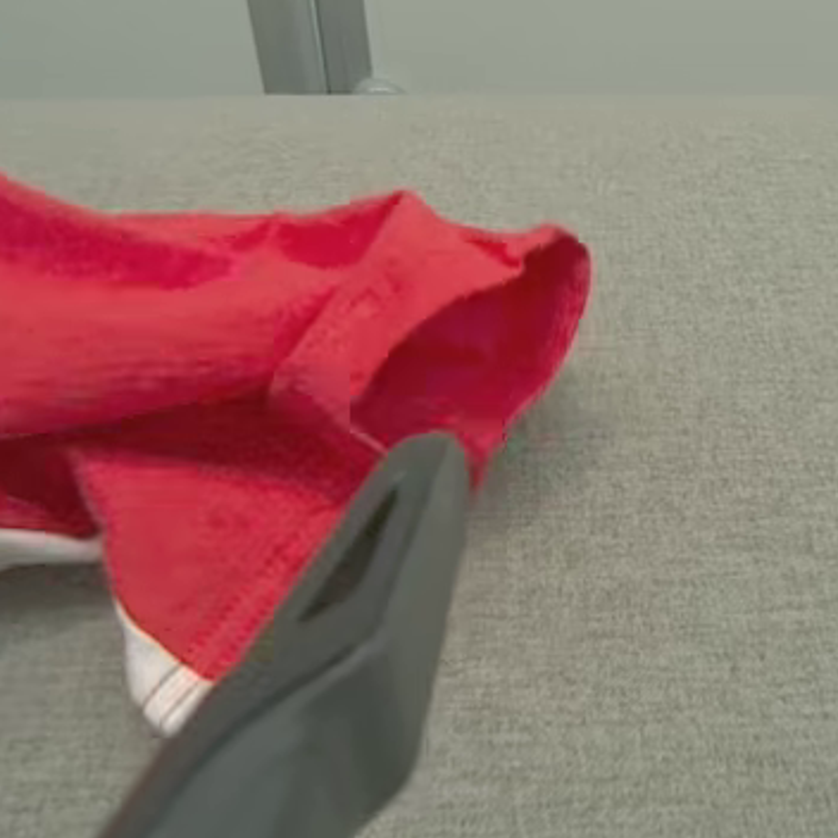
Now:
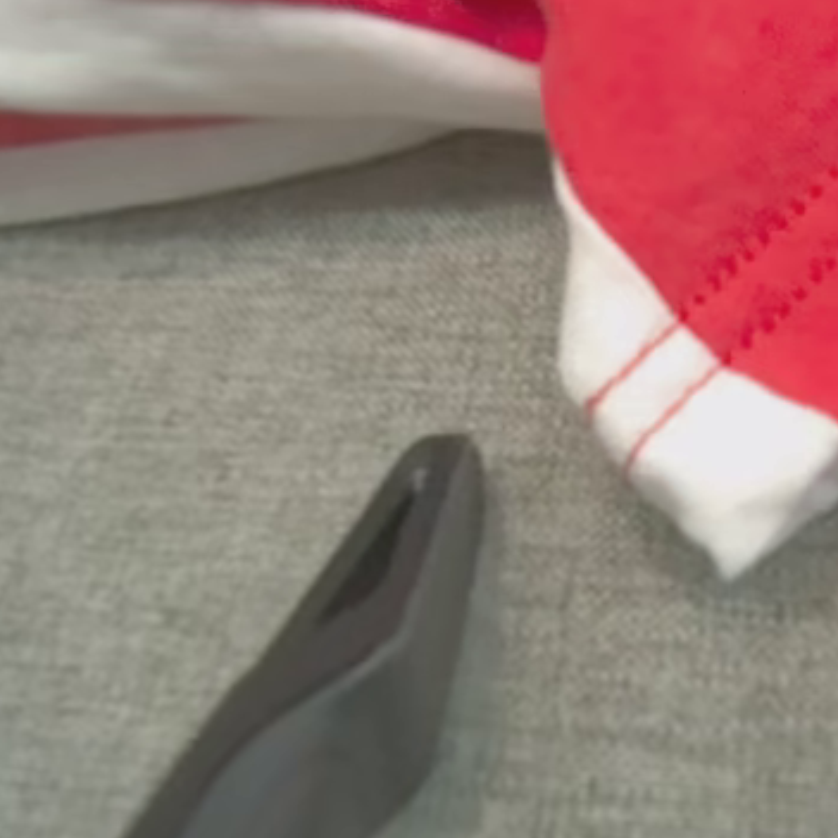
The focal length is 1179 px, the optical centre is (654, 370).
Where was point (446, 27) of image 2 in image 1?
[3, 517]
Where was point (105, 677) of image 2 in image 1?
out of view
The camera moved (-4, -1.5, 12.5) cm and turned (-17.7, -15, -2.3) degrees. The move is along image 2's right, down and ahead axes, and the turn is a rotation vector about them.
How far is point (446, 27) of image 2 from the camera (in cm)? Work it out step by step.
Same point in image 1: (3, 517)
Lens distortion: small
Without the rotation = (3, 517) rotated by (17.7, 15, 2.3) degrees = (361, 133)
Shift in y = 133 − 27 = 106 px
Pixels from centre = 133 − 370 = -237 px
Depth = (focal length × move down − pixels from centre × move ahead) / shift = (1179 × (-1.5) − (-237) × 12.5) / 106 = (-1768.5 − (-2962.5)) / 106 = 1194 / 106 = 11.3 cm
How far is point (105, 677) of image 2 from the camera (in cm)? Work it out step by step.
Same point in image 1: out of view, so can't triangulate
Depth ≈ 10.2 cm
